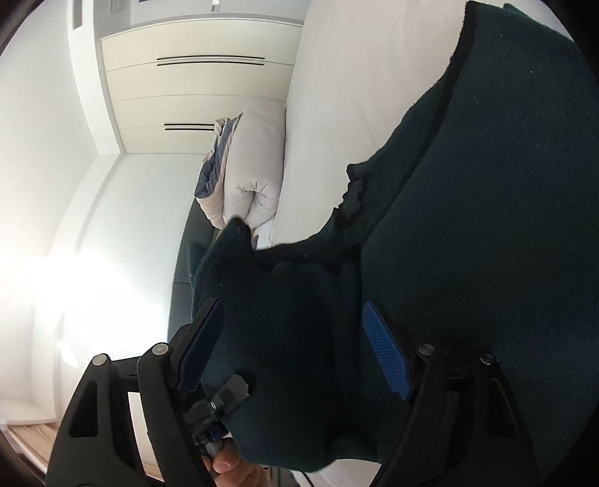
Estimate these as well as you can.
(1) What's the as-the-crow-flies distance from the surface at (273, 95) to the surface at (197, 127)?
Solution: 0.93 meters.
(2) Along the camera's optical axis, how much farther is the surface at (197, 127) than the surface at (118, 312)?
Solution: 0.70 meters.
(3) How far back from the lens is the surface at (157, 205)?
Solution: 2.10 meters.
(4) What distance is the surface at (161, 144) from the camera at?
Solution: 2.35 meters.
